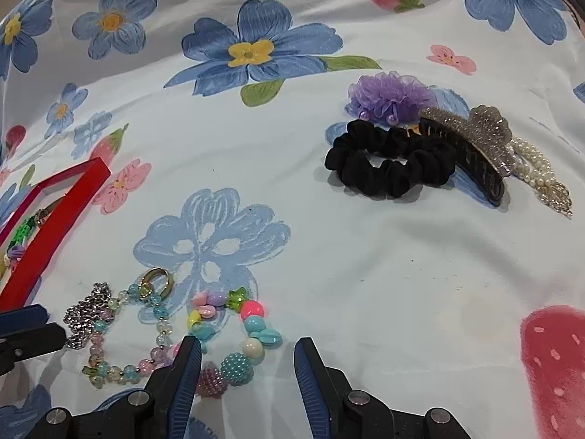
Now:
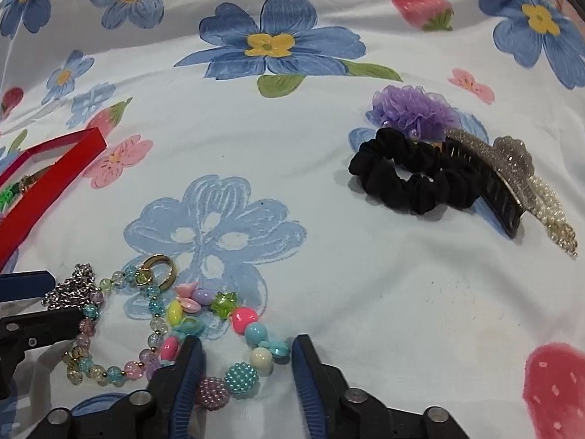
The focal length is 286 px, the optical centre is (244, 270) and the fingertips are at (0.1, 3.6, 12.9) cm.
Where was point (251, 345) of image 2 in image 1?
[245, 337]
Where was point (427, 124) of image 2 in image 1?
[402, 108]
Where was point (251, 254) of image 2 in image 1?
[243, 256]
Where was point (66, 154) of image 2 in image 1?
[74, 185]
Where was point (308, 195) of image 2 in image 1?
[292, 195]
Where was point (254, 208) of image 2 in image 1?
[243, 215]
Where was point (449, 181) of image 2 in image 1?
[421, 161]
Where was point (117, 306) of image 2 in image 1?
[130, 315]
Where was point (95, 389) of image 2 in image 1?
[116, 388]
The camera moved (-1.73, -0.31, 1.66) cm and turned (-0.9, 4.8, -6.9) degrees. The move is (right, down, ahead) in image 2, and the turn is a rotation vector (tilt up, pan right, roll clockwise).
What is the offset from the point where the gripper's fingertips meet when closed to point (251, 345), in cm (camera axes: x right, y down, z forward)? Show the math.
Same point in image 1: (245, 337)
Lens distortion: small
With the camera's turn undone = (245, 337) rotated by (0.9, -4.8, 6.9) degrees = (213, 331)
Parallax in x = 213 − 251 = -38 px
Pixels from centre = 213 − 244 = -31 px
Depth = (focal length × move right − pixels from centre × move ahead) / parallax = (286 × (-1.73) − (-31) × 1.66) / (-38) = (-494.78 − (-51.46)) / (-38) = -443.32 / (-38) = 11.7 cm
Right of the camera = (x − centre x) × depth / focal length = (251 − 244) × 11.7 / 286 = 0.3 cm
Down from the camera = (y − centre y) × depth / focal length = (345 − 270) × 11.7 / 286 = 3.1 cm
Offset = (right, down, depth) − fingertips = (0.3, 3.1, 11.7) − (0.1, 3.6, 12.9) = (0.2, -0.5, -1.2) cm
If I closed now, would that point be between the fingertips? yes
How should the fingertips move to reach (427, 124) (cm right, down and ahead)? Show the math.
Same point in image 1: (402, 108)
Lens distortion: too large to triangulate
Depth by eye ≈ 17.6 cm
Right of the camera ≈ 14.9 cm
Down from the camera ≈ -11.9 cm
Offset = (right, down, depth) − fingertips = (14.9, -11.9, 17.6) − (0.1, 3.6, 12.9) = (14.8, -15.5, 4.7) cm
If I closed now, would that point be between the fingertips? no
